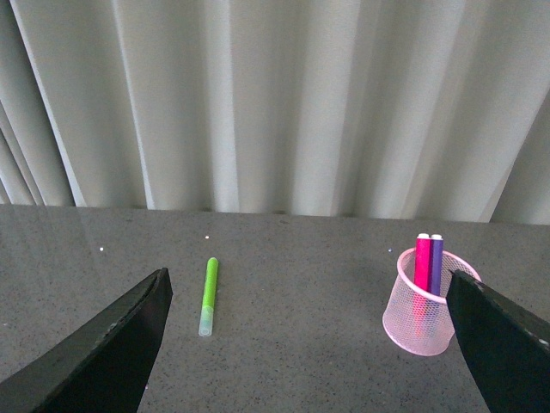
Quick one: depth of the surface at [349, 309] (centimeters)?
46 cm

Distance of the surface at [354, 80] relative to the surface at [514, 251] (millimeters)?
405 mm

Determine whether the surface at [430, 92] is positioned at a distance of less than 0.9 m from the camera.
yes

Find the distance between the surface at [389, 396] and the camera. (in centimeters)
36 cm

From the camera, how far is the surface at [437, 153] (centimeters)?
62 cm

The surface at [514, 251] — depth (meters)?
0.59 m

